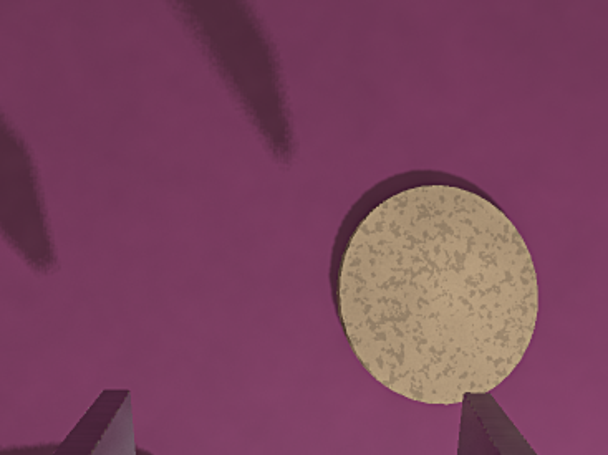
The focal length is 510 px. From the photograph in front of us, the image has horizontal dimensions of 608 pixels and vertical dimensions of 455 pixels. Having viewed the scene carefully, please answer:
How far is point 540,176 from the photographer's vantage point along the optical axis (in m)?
0.234

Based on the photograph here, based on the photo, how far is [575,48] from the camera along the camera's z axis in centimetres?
24.8

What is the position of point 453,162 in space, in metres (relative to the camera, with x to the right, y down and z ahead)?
(0.064, -0.027, 0.224)

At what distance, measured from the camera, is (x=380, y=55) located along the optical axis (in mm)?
222

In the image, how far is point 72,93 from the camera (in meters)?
0.189

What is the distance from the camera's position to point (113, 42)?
0.195 meters

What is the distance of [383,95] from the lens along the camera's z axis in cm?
22.0

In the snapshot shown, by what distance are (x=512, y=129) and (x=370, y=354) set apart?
0.121m

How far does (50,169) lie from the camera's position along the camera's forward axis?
0.183 metres

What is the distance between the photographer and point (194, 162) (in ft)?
0.645

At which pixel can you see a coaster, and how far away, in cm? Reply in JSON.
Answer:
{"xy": [438, 293], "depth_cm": 21.0}

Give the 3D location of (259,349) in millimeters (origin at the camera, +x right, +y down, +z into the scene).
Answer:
(-17, 47, 193)

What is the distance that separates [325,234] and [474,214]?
0.215 ft
